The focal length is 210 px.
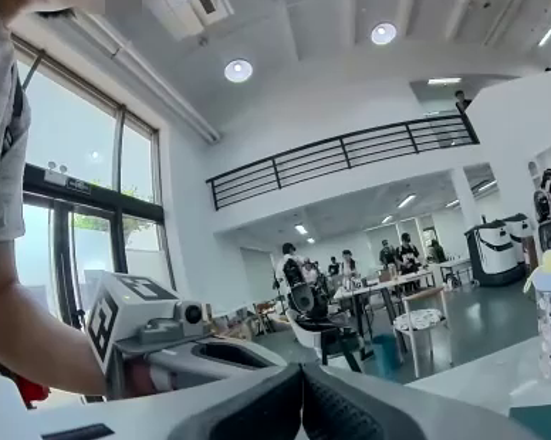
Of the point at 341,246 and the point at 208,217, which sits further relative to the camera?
the point at 341,246

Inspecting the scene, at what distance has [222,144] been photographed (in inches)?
190.15

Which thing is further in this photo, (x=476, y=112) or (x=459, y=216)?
(x=459, y=216)

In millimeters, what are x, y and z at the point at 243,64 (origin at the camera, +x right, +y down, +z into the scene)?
(-655, -2973, 3781)

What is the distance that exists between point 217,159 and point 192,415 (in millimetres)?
5116

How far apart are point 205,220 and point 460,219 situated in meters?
5.833

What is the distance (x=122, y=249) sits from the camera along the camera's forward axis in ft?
8.732

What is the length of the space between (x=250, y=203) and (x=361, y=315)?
3104 mm

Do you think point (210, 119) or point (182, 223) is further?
point (210, 119)

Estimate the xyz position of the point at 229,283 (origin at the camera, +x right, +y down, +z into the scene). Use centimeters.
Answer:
(-99.7, 131.5, 438.5)

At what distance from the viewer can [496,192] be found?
3.514 metres

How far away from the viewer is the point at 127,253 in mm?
2815

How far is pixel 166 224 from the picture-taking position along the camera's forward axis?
3594 mm

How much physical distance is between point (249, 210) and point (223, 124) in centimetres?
219.3

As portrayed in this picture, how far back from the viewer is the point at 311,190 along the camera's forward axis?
4.195 m

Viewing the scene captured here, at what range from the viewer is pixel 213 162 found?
481.5 cm

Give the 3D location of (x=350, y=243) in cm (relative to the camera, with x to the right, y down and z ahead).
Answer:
(191.9, 57.7, 528.2)

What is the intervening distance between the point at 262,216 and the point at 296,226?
1156 millimetres

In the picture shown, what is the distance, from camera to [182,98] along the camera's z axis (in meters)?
3.830

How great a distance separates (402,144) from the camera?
3905mm

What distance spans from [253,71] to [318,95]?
1532 millimetres
